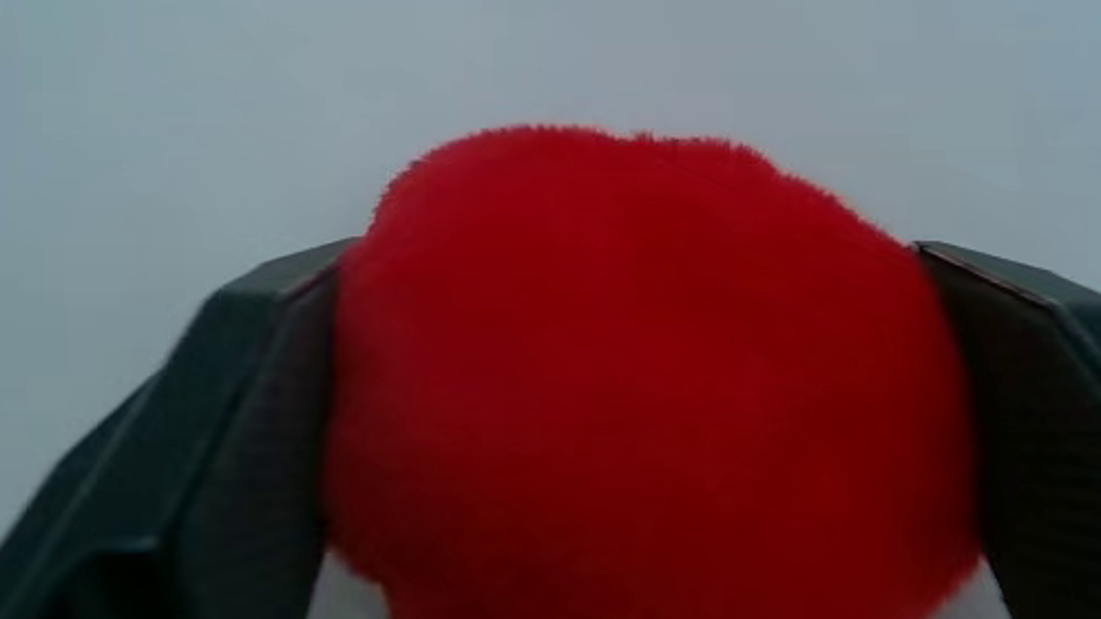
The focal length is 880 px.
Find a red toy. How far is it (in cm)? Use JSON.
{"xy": [648, 452], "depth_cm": 6.8}
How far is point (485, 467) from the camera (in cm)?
6.9
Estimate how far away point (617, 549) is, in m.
0.066
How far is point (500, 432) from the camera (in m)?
0.069
